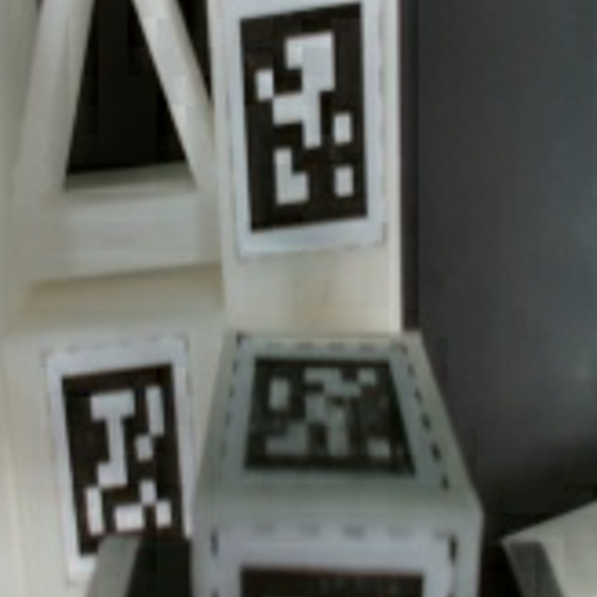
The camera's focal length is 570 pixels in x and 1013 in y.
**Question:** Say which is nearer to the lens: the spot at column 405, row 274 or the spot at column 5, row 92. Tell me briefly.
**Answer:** The spot at column 5, row 92 is closest.

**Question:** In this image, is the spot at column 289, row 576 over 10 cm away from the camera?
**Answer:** No.

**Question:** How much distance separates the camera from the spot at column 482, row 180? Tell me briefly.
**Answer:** 19.5 cm, roughly.

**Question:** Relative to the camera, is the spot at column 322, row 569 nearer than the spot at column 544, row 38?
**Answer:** Yes.

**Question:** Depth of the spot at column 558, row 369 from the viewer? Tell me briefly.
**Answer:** Roughly 20.7 cm from the viewpoint.

